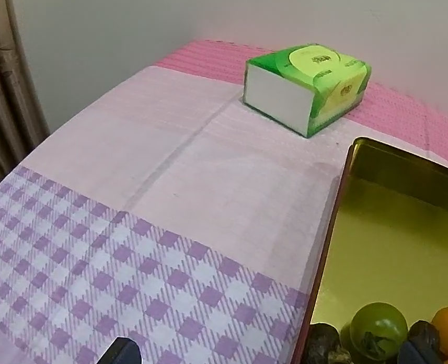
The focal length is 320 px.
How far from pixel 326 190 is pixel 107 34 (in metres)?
0.637

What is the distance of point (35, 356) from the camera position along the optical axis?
0.568ft

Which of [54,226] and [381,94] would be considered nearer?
[54,226]

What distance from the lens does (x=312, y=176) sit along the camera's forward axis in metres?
0.296

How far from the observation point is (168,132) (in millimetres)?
345

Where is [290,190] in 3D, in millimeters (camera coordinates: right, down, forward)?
(58, 7, 283)

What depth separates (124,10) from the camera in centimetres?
60.3

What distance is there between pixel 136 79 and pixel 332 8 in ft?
1.011

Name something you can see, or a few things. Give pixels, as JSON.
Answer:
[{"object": "tin", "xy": [327, 255]}]

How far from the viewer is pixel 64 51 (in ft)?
2.505

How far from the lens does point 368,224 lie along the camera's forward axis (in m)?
0.255

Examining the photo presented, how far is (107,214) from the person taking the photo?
26.1 centimetres

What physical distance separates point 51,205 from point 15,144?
2.889 feet

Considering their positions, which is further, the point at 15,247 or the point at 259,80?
the point at 259,80

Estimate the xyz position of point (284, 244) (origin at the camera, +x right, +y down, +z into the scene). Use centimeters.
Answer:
(4.6, 4.7, 24.0)

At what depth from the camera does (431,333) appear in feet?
0.489

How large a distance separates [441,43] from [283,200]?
1.188 feet

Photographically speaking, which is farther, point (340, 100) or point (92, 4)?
point (92, 4)
